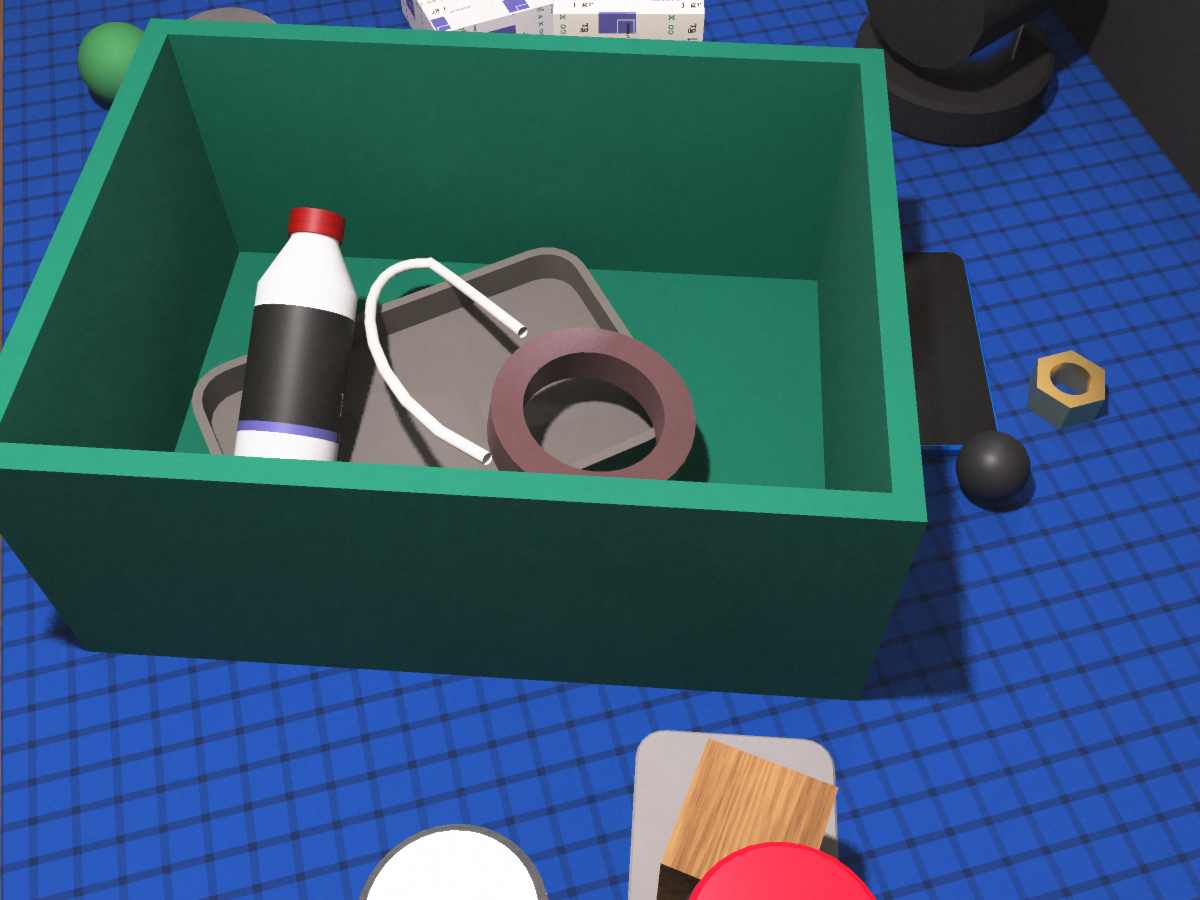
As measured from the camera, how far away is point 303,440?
0.662 metres

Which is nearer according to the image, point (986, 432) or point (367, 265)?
point (986, 432)

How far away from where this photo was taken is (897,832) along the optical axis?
60.6 centimetres

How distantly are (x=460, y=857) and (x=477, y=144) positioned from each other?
16.41 inches

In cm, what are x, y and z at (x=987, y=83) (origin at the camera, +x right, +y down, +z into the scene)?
(26.6, -25.2, 87.2)

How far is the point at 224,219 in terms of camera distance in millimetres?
794

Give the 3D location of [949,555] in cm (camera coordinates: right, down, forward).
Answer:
(19.1, 5.8, 69.4)

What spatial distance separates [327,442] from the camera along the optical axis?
0.673 m

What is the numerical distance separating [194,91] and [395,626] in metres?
0.335

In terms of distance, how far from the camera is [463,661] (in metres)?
0.640

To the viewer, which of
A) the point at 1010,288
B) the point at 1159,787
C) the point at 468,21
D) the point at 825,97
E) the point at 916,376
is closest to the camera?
the point at 1159,787

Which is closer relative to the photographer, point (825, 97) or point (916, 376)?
point (825, 97)

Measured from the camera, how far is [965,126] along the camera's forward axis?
34.19 inches

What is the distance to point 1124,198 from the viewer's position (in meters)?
0.856

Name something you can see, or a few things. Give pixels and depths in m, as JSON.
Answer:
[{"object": "ball", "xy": [993, 466], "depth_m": 0.685}, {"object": "bottle", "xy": [299, 346], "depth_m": 0.664}]

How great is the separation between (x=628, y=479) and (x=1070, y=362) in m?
0.355

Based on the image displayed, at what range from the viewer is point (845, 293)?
2.230ft

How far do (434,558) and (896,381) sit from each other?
215 mm
